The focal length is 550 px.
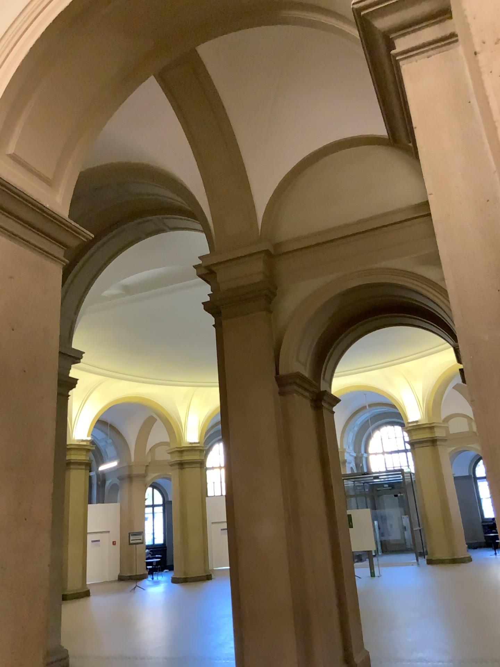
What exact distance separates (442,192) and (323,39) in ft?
4.43

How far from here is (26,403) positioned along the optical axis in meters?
2.35

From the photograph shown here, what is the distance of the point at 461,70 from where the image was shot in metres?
1.55

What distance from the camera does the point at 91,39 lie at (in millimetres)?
2625

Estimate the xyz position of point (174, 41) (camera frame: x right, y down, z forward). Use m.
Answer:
(-0.37, -1.43, 2.79)

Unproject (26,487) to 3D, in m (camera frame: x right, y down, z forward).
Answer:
(-0.90, 0.65, 2.25)

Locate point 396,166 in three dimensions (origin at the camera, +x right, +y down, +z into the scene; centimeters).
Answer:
(54, -58, 203)

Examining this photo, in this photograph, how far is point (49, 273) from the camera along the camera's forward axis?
2.63m

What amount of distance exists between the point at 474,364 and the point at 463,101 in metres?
0.76

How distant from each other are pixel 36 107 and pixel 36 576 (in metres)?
2.07

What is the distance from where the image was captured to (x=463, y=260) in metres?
1.43

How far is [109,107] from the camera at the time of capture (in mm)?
2926

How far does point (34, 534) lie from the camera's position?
88.2 inches

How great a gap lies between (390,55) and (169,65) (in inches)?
59.3

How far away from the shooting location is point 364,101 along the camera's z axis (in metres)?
2.40

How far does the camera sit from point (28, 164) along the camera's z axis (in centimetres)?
262

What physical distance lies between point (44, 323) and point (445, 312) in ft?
5.96
